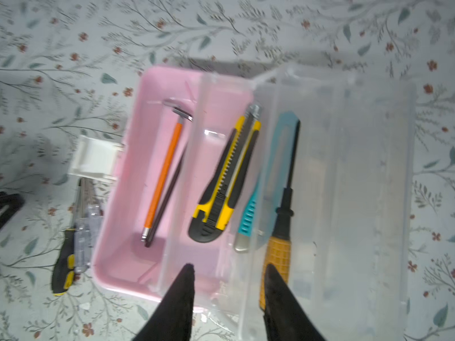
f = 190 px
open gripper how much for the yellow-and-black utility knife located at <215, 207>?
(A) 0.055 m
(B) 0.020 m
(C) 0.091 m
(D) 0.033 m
(D) 0.033 m

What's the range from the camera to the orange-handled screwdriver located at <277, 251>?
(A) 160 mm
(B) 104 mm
(A) 160 mm

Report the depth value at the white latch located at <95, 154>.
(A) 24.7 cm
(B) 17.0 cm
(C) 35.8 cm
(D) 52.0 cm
(A) 24.7 cm

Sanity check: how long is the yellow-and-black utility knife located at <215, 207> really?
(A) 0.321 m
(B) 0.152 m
(B) 0.152 m

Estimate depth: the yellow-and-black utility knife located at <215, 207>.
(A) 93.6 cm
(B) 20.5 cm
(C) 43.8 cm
(B) 20.5 cm

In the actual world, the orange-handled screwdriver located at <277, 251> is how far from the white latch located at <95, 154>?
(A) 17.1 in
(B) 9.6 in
(B) 9.6 in

